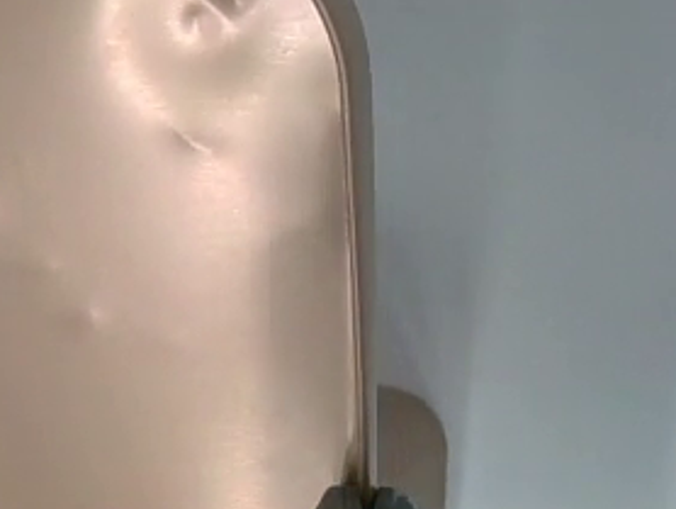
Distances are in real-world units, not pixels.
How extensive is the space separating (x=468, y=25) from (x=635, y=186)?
0.249 ft

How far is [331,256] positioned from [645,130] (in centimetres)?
17.3

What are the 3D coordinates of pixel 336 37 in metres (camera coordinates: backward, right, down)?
(-0.148, 0.000, -0.032)

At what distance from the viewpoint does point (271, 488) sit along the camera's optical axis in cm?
16.1

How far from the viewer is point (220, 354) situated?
0.160 metres

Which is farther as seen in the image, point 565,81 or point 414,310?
point 414,310

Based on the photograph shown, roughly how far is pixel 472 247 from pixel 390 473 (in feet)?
0.265

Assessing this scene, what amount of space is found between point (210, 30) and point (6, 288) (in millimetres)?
56

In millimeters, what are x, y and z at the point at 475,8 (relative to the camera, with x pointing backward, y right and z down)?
(-318, 44, -78)

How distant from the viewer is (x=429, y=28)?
0.326 meters

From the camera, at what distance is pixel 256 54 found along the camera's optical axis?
152 millimetres

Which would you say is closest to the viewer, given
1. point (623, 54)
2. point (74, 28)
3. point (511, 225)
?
point (74, 28)

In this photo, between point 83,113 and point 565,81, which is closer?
point 83,113

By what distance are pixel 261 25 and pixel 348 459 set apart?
0.222 feet

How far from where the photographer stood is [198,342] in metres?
0.161

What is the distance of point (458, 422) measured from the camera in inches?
12.96

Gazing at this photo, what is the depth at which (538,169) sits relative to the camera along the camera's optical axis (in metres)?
0.310

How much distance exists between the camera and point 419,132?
33.0 centimetres

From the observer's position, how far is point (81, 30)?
0.513 ft

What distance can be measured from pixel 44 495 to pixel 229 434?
40 mm

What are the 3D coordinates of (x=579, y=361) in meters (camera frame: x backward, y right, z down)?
(-0.307, 0.079, 0.035)

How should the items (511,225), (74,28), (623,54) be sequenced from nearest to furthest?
(74,28) < (623,54) < (511,225)
